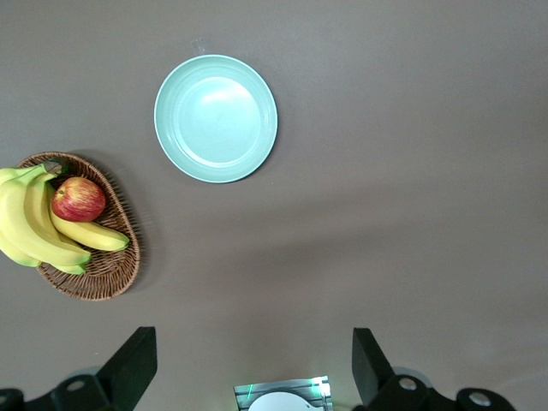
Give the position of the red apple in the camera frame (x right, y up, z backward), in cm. (-31.5, 1.3, -52.5)
